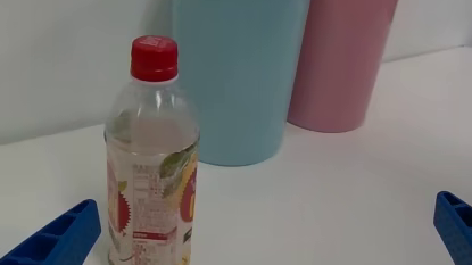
Input: The red cap at x=158, y=59 from the bottle at x=150, y=140, distance? Answer in a sentence.
Output: From the red cap at x=158, y=59 to the bottle at x=150, y=140 it is 0.055 meters.
Input: Quick check: the red cap wider than 0.04 meters? Return a boolean.
Output: false
